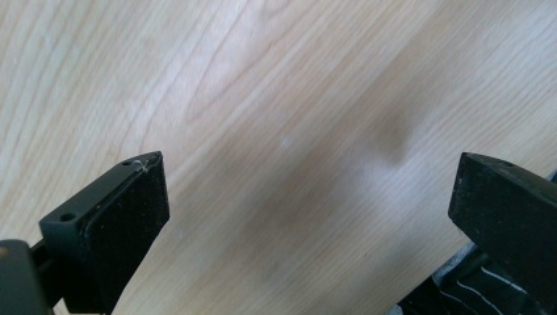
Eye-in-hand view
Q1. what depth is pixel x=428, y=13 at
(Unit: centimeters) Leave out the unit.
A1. 10.2

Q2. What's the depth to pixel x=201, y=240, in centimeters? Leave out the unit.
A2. 13.4

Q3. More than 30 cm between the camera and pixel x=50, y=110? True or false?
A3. False

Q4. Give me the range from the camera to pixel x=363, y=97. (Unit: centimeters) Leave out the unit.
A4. 11.1

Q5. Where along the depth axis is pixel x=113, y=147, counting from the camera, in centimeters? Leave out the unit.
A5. 12.2

